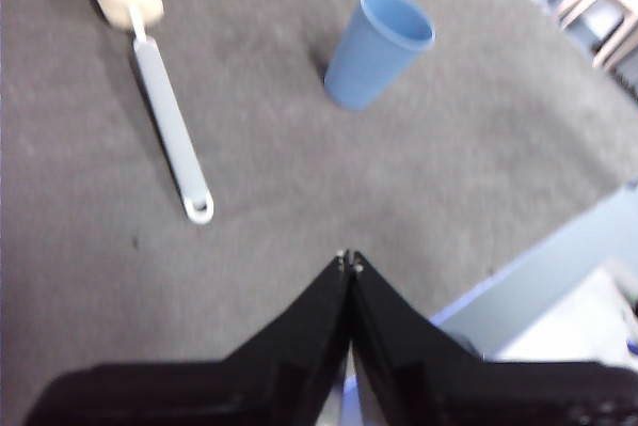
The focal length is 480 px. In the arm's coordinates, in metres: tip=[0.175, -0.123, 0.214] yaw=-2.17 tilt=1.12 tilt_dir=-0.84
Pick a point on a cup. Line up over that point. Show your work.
Cup: at (378, 47)
Where the gripper would land: below the image
Offset right in the image ≈ 0.088 m
Offset up in the image ≈ 0.309 m
Image right, in the arm's axes = (cos(yaw), sin(yaw)) = (cos(-2.17), sin(-2.17)) = (-0.564, -0.826)
Image up, in the arm's axes = (-sin(yaw), cos(yaw)) = (0.826, -0.564)
Move = offset right × image right + offset up × image up = 0.088 × (-0.564, -0.826) + 0.309 × (0.826, -0.564) = (0.206, -0.247) m
Target = tip + move = (0.175, -0.123) + (0.206, -0.247) = (0.381, -0.370) m
Distance to move = √(0.206² + (-0.247)²) = 0.322 m
Lined up before moving (within 0.02 m)? 0.322 ≥ 0.02, so no
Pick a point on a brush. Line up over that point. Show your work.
Brush: at (148, 62)
Where the gripper would land: below the image
Offset right in the image ≈ -0.092 m
Offset up in the image ≈ 0.257 m
Image right, in the arm's axes = (cos(yaw), sin(yaw)) = (cos(-2.17), sin(-2.17)) = (-0.564, -0.826)
Image up, in the arm's axes = (-sin(yaw), cos(yaw)) = (0.826, -0.564)
Move = offset right × image right + offset up × image up = -0.092 × (-0.564, -0.826) + 0.257 × (0.826, -0.564) = (0.264, -0.069) m
Target = tip + move = (0.175, -0.123) + (0.264, -0.069) = (0.439, -0.192) m
Distance to move = √(0.264² + (-0.069)²) = 0.273 m
Lined up before moving (within 0.02 m)? 0.273 ≥ 0.02, so no
